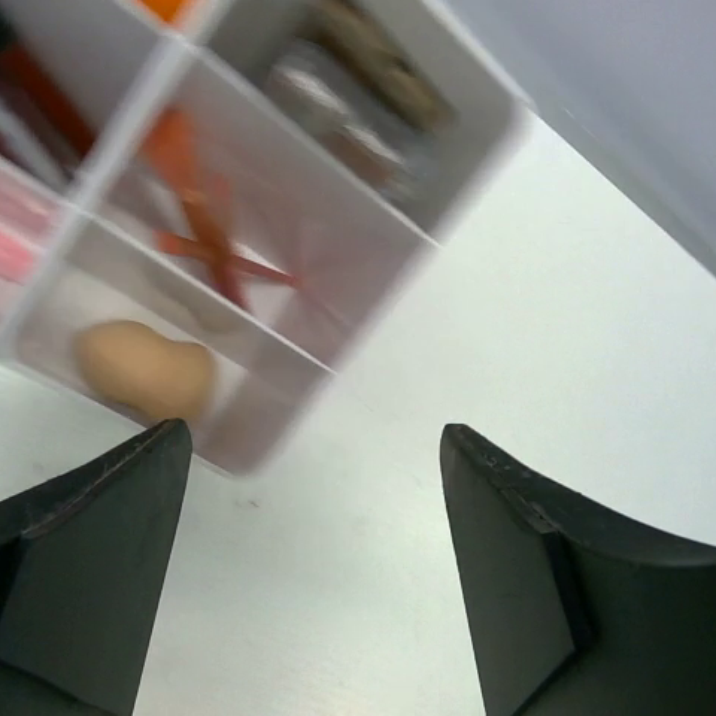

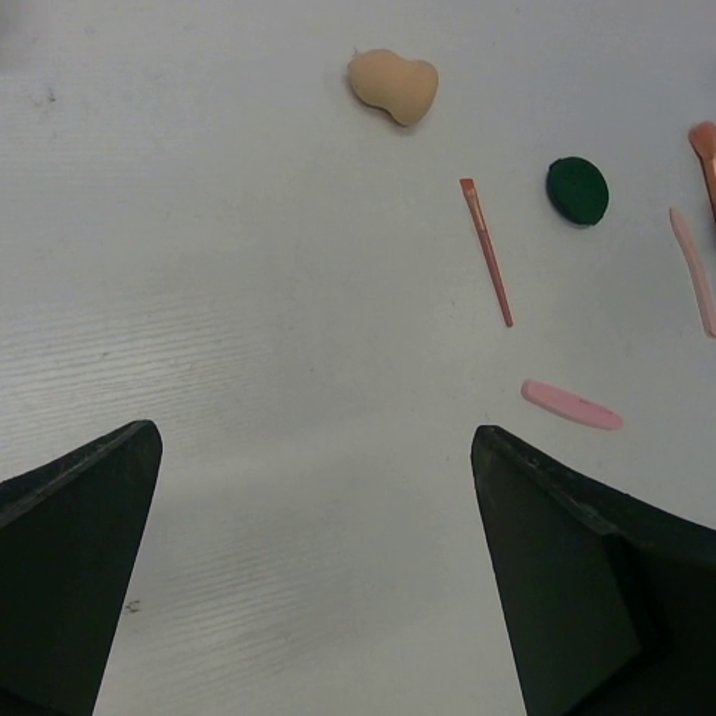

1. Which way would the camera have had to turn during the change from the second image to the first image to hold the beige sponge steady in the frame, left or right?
left
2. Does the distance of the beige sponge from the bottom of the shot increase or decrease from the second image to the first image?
decrease
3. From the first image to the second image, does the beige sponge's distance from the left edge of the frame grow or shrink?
grow
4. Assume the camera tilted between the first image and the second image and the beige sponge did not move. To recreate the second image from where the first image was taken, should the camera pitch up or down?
down
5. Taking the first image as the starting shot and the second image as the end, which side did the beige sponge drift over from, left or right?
left
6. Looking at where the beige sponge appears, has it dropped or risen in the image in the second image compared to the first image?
risen
